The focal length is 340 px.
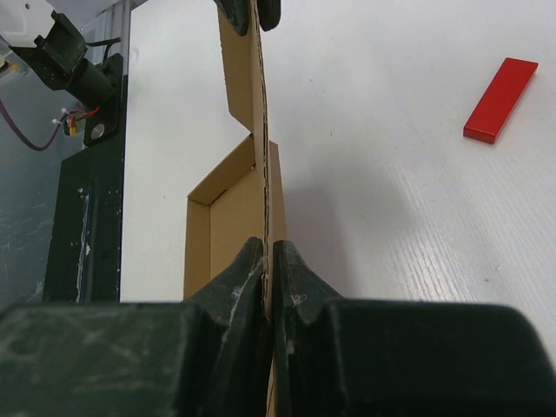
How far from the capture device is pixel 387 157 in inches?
13.69

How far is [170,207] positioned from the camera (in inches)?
17.28

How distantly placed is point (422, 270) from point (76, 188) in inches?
19.92

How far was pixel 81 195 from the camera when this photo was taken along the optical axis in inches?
20.38

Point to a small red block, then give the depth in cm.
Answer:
[500, 101], 31.1 cm

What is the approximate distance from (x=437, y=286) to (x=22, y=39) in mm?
585

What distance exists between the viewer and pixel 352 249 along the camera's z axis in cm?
32.4

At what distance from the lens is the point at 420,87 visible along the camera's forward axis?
0.365 m

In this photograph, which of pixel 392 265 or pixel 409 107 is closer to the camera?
pixel 392 265

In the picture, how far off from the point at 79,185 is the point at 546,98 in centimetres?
60.1

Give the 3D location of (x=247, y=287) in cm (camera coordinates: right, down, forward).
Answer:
(-0.7, 2.1, 8.9)

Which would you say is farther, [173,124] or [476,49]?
[173,124]

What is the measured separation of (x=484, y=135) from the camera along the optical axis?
0.309 metres

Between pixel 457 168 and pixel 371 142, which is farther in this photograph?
pixel 371 142

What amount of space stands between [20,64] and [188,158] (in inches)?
24.92

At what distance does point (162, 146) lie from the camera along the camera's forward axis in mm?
494

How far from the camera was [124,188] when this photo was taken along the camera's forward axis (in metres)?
0.489

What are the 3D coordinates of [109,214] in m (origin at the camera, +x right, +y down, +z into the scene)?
(-0.235, 0.012, 0.478)
